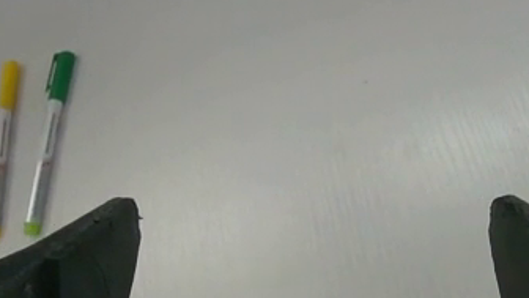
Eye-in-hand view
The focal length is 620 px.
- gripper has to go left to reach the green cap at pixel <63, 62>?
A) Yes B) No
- A)
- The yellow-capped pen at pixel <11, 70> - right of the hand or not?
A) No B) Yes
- A)
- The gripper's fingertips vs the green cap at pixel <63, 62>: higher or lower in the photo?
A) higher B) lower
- B)
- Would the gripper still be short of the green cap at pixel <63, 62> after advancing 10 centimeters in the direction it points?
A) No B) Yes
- B)
